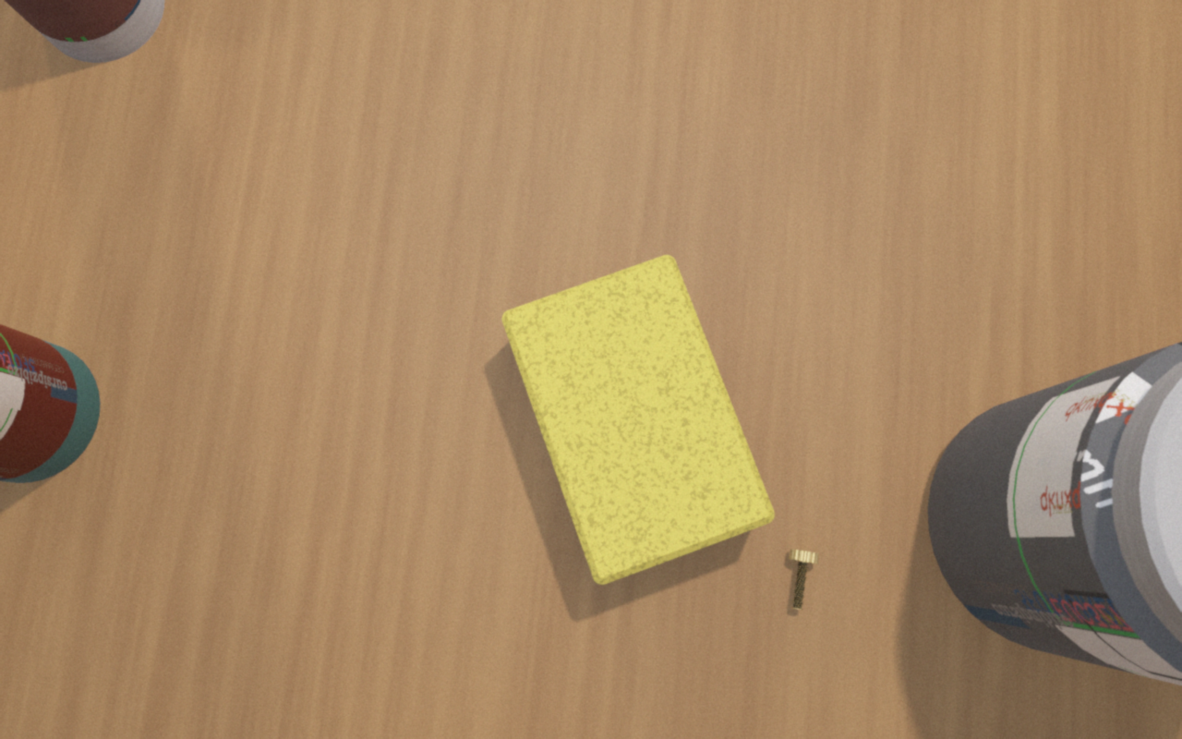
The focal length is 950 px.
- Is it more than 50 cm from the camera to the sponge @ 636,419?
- No
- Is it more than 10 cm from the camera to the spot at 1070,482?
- Yes
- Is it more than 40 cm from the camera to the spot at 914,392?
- No
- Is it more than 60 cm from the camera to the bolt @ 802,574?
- No
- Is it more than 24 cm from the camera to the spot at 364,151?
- Yes
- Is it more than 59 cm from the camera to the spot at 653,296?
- No
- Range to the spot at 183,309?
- Around 33.5 cm
